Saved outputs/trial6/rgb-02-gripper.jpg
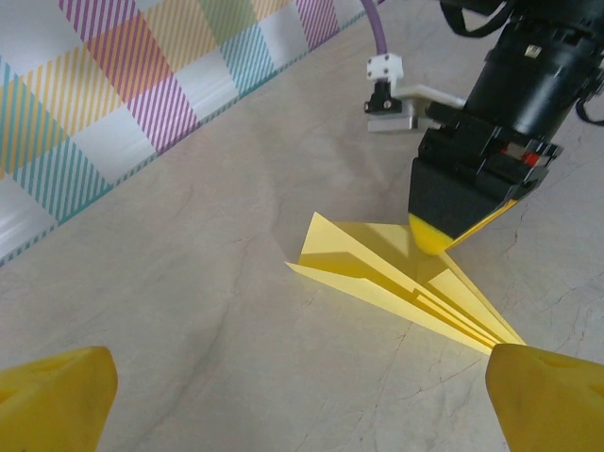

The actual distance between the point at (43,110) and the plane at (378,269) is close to 18 inches.
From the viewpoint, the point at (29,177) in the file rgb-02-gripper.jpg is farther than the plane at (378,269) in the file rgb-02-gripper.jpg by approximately 8 inches.
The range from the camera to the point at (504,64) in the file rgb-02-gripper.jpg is 8 inches.
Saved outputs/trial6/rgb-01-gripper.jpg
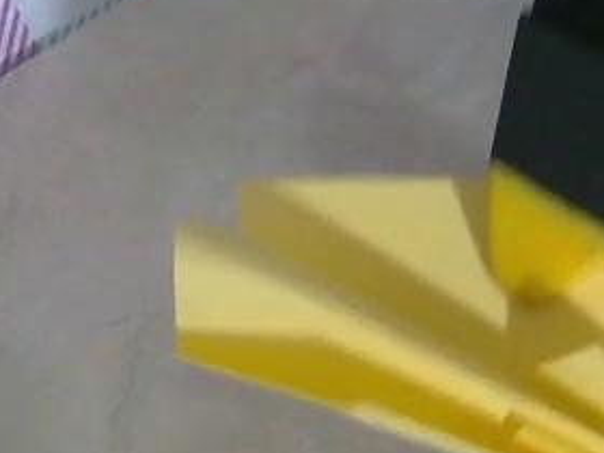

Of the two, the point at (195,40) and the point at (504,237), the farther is the point at (195,40).
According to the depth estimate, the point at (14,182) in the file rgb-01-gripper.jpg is 19 inches from the camera.
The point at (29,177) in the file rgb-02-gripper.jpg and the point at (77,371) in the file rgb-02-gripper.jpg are 20 inches apart.
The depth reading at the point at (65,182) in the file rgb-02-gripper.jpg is 20 inches.
